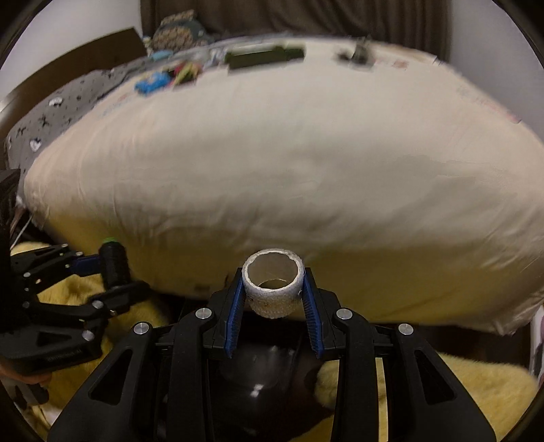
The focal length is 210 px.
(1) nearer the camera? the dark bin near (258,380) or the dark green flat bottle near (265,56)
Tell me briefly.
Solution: Going with the dark green flat bottle.
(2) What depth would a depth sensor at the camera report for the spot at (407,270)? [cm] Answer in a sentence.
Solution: It's about 11.4 cm away.
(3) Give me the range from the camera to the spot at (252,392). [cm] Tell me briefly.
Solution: Estimated at 33.3 cm.
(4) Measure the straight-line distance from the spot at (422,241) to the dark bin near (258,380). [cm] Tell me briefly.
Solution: Roughly 42.6 cm.
